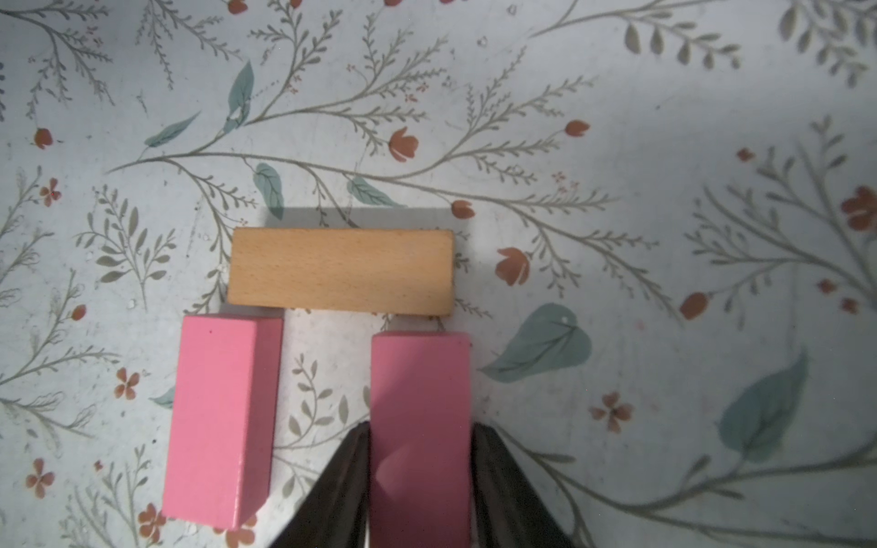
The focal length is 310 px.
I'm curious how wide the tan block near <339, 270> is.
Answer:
I'd put it at 2.4 centimeters.
